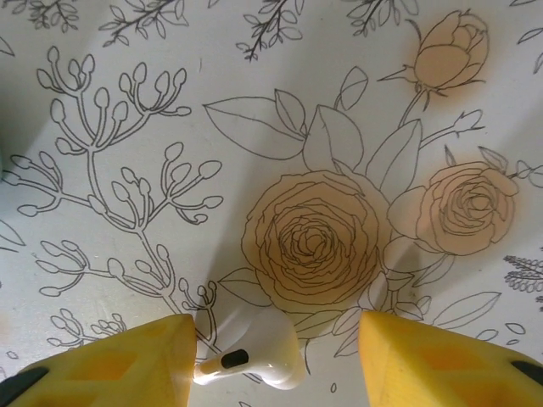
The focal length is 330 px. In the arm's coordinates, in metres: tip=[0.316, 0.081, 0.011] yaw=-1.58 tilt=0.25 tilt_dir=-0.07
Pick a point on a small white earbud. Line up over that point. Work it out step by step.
Small white earbud: pixel (254, 349)
Going straight down, the gripper lands at: (278, 329)
Error right in the image ≈ -0.007 m
Error up in the image ≈ -0.002 m
Image right, in the arm's axes = (cos(yaw), sin(yaw)) = (cos(-1.58), sin(-1.58)) = (-0.009, -1.000)
Image up, in the arm's axes = (-sin(yaw), cos(yaw)) = (1.000, -0.009)
Move = error right * image right + error up * image up = -0.007 * (-0.009, -1.000) + (-0.002) * (1.000, -0.009) = (-0.002, 0.007) m
New position = tip + move = (0.316, 0.081) + (-0.002, 0.007) = (0.314, 0.088) m
Distance to move = sqrt((-0.002)^2 + 0.007^2) = 0.007 m
Lined up before moving (within 0.02 m)? 0.007 < 0.02, so yes
